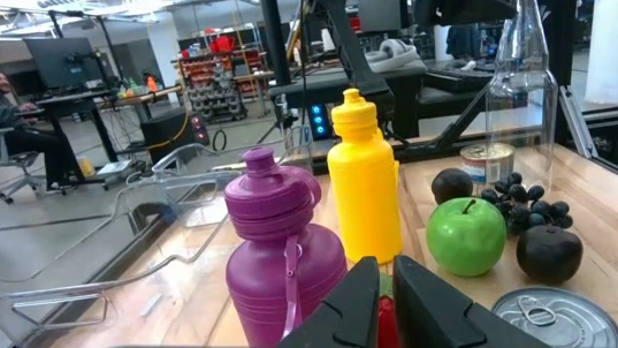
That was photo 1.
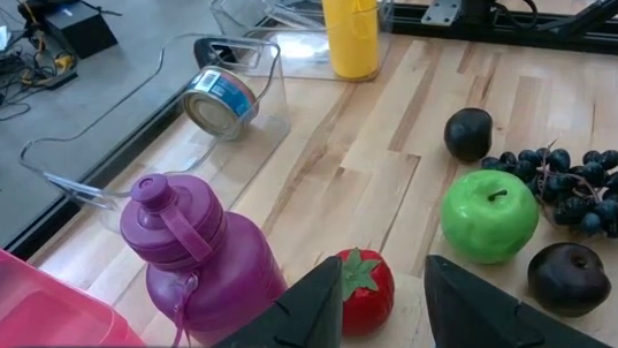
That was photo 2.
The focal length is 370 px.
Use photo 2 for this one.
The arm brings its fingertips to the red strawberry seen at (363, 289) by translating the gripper 0.002 meters left, 0.097 meters down and 0.139 meters forward.
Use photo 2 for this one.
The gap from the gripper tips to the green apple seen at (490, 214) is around 0.211 meters.
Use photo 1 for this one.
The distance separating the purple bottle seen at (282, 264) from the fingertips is 0.100 meters.
